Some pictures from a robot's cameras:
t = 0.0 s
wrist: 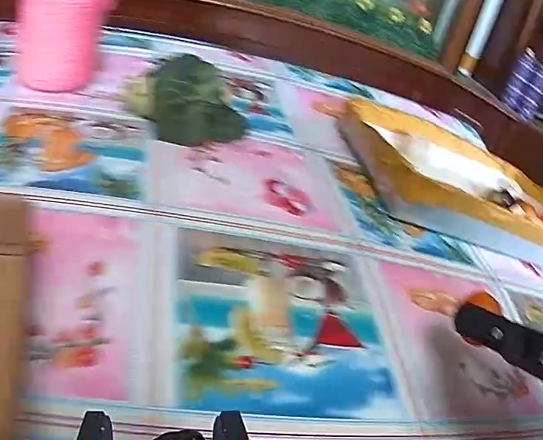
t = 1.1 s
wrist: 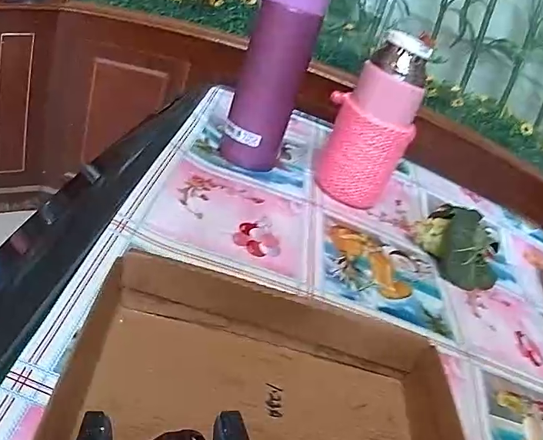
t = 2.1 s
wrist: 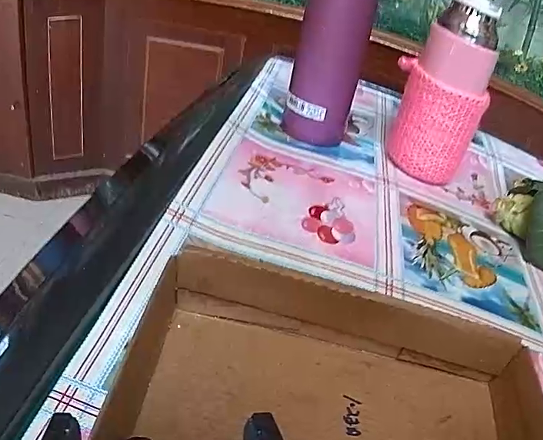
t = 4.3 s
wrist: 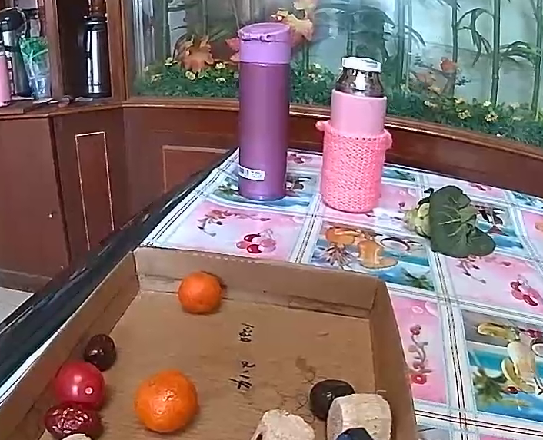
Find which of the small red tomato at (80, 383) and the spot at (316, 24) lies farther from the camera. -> the spot at (316, 24)
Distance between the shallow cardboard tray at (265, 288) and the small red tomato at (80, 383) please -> approximately 17.3 centimeters
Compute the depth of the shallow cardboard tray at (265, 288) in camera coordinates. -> approximately 37.3 centimeters
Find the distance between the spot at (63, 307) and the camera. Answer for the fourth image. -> approximately 35.1 centimeters
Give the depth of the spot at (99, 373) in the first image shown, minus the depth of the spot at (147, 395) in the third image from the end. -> -3.0 centimeters
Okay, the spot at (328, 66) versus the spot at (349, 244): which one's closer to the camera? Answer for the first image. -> the spot at (349, 244)
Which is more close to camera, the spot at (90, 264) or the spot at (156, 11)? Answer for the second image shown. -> the spot at (90, 264)
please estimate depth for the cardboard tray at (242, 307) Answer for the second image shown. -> approximately 27.3 centimeters
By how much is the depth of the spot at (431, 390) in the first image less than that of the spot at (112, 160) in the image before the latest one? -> 128.4 centimeters
